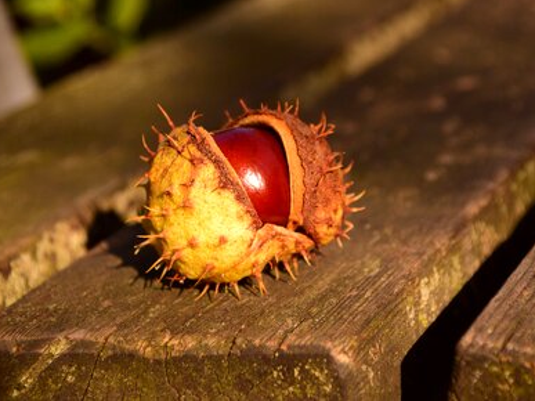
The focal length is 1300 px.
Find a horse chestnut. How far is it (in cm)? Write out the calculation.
Location: (242, 197)
Edges: (143, 224), (350, 166)
Apparent size = √((350 − 143)² + (224 − 166)²) = 215 px
True size ≈ 5.7 cm
Depth = focal length × true size ÷ apparent size = 1300 × 5.7 ÷ 215 = 34.5 cm
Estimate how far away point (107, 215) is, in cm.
43.2
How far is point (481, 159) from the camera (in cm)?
42.0
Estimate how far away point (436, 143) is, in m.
0.45
